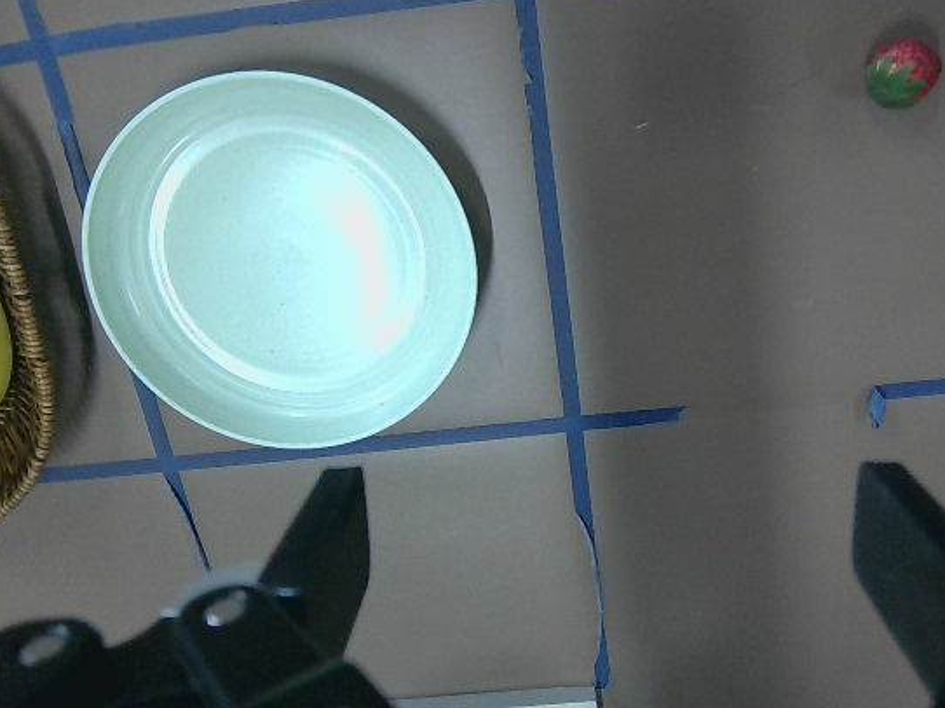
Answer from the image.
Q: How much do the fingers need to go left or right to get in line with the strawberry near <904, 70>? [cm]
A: 14.4 to the right
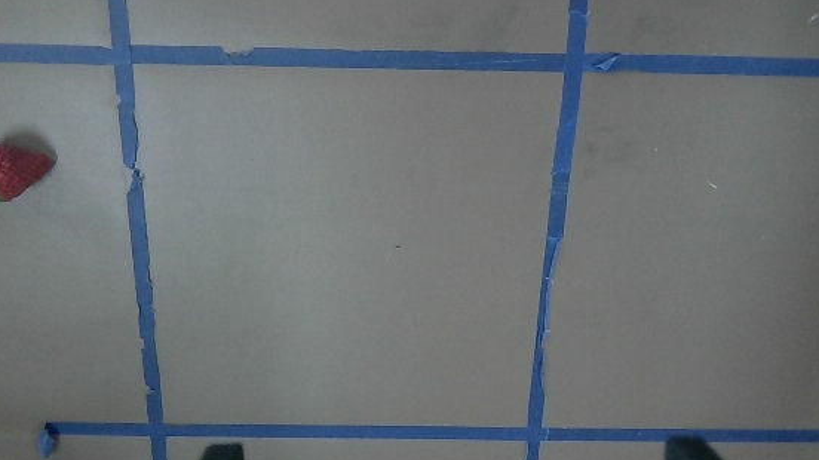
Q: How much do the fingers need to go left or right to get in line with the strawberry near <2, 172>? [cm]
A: 22.2 to the left
